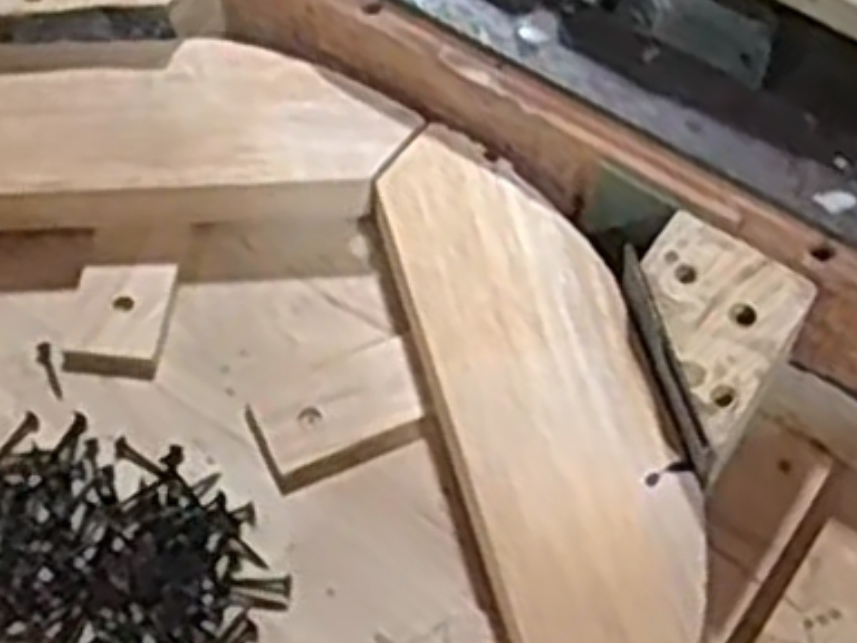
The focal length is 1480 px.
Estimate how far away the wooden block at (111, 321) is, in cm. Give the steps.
Edges: (62, 333), (166, 332)
Actual size ~ 5.0 cm
Size in pixels = sqrt((166 - 62)**2 + (333 - 332)**2) = 104 px
Distance = focal length * actual size / size in pixels = 1480 * 5.0 / 104 = 71.2 cm
